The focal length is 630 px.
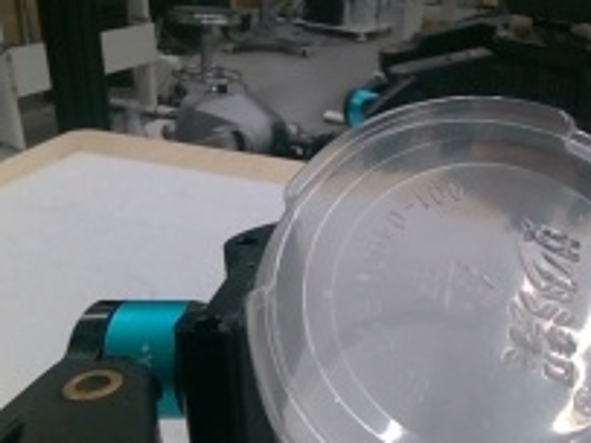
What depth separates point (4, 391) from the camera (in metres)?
0.341

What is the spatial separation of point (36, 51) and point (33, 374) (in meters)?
1.998

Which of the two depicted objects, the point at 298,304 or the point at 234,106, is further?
the point at 234,106

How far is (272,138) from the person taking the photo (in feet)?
6.847

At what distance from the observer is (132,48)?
2.598 meters

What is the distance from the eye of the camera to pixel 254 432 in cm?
8.5

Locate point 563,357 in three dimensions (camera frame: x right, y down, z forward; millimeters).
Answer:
(35, 18, 78)

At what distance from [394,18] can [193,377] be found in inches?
201.36

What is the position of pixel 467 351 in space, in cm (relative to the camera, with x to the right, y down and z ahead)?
(2.3, 1.7, 8.1)

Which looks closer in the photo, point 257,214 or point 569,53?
point 569,53

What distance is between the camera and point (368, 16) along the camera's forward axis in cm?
469.3

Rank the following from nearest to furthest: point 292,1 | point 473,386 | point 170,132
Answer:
1. point 473,386
2. point 170,132
3. point 292,1

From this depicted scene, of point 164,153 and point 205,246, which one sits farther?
point 164,153

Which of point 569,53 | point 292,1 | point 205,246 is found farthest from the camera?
point 292,1

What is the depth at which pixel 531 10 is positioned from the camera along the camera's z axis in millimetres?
262

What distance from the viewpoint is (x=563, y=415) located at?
0.248ft

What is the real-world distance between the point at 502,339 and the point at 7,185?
56.6cm

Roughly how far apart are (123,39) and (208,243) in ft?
7.335

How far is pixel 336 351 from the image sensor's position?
0.083m

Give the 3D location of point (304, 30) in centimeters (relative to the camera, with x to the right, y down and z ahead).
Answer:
(8.3, -135.6, 466.0)

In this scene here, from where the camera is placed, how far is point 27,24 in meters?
2.215
